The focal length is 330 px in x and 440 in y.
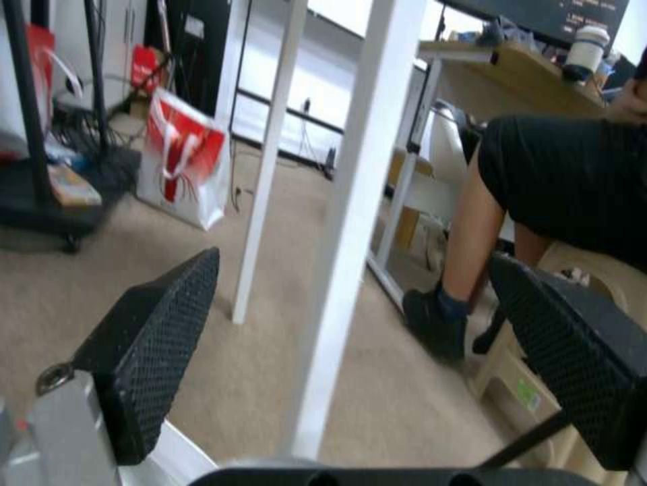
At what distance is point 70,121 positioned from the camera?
1307 millimetres

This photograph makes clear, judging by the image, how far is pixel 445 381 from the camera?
3.302 ft

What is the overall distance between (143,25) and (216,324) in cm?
231.0

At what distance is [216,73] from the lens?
2.593m

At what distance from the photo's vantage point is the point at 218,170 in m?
1.258

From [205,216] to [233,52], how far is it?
5.917 feet

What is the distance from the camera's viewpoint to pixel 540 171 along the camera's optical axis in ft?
2.593

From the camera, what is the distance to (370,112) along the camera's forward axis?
9.93 inches

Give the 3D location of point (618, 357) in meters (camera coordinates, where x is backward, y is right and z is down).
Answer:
(-0.071, 0.064, 0.018)

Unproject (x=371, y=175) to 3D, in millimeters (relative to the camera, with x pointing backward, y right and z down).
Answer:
(-262, 37, -43)

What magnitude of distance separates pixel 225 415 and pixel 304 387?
1.351 ft

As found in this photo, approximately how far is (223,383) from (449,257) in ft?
2.401

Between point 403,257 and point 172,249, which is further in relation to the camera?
point 403,257

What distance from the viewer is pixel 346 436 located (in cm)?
69.4

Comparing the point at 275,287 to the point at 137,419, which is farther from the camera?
the point at 275,287

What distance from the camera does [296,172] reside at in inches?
109.88

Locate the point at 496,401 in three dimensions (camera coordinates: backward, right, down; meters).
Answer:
(-1.023, 0.540, 0.363)

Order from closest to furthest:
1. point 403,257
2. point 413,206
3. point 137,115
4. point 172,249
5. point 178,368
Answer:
point 178,368 < point 172,249 < point 413,206 < point 403,257 < point 137,115

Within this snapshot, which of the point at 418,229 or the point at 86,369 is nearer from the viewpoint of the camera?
the point at 86,369

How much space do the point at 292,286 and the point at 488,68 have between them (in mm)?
856

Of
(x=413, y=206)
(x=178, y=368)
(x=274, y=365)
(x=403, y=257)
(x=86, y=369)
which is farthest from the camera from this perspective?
(x=403, y=257)

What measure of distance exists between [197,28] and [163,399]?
110.21 inches

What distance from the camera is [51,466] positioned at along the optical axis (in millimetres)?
55
